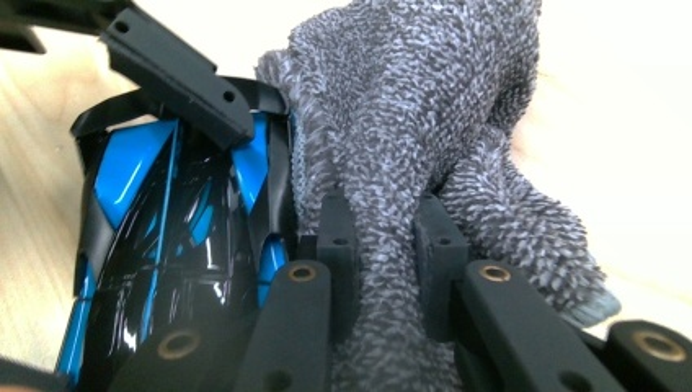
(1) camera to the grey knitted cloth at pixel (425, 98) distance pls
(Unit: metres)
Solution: 0.079 m
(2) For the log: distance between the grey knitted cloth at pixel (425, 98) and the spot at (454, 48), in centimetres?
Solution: 1.4 cm
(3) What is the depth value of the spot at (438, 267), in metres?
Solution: 0.067 m
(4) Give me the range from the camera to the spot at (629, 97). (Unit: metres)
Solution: 0.134 m
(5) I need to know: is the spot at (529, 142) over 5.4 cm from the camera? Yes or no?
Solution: yes
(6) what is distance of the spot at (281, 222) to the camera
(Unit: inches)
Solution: 3.7 in
